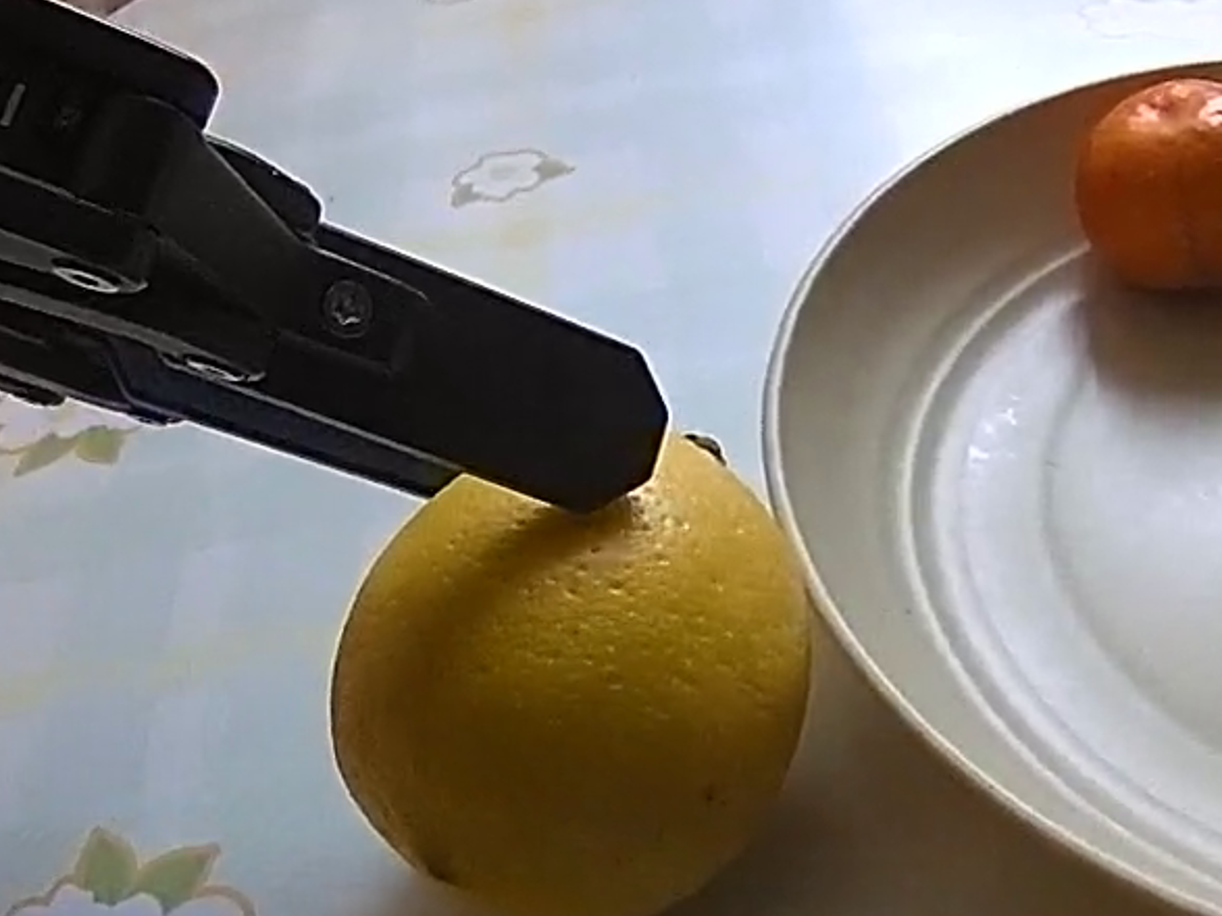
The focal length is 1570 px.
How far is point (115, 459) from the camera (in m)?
0.286
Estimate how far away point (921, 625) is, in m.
0.211
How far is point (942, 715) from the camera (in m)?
0.194
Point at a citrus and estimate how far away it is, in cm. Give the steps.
Location: (569, 690)
Endpoints: (333, 751), (812, 641)
Size in the image = sqrt((812 - 333)**2 + (751 - 641)**2) = 491 px
Physical size ~ 5.5 cm
Distance = focal length * physical size / size in the image = 1570 * 5.5 / 491 = 17.6 cm
